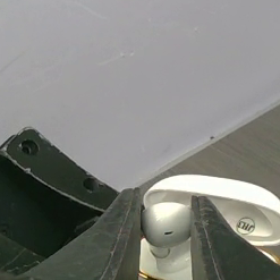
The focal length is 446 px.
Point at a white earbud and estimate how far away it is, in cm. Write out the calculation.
Position in the image: (169, 225)
Edge pixels: (166, 202), (166, 248)
Size in the image = 248 - 202 = 46 px
Actual size: about 1.5 cm
Distance = focal length * actual size / size in the image = 446 * 1.5 / 46 = 14.5 cm
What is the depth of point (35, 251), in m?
0.187
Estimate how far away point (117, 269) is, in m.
0.090
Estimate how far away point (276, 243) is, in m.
0.155
